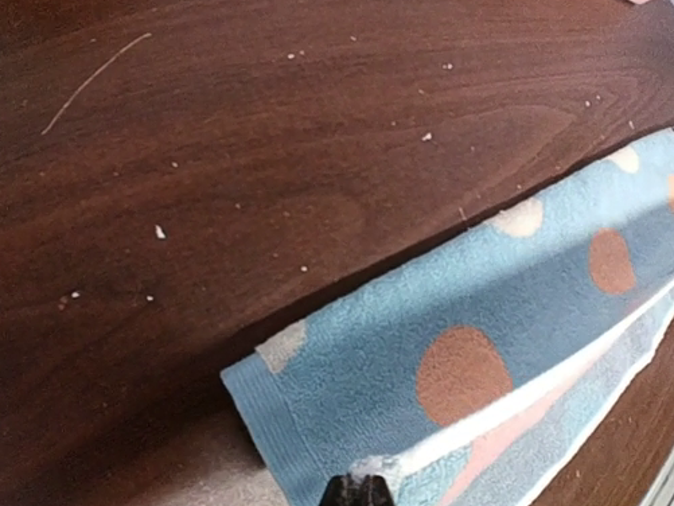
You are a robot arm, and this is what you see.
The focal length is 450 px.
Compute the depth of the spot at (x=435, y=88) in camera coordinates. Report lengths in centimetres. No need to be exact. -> About 20 centimetres from the camera.
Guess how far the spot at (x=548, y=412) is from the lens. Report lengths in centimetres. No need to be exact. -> Roughly 20 centimetres from the viewpoint.
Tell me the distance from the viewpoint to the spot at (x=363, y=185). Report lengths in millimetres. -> Its depth is about 177 millimetres.
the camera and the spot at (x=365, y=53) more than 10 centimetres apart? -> yes
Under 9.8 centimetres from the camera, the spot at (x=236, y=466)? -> no
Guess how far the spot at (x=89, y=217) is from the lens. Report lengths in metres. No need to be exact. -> Depth: 0.13 metres.
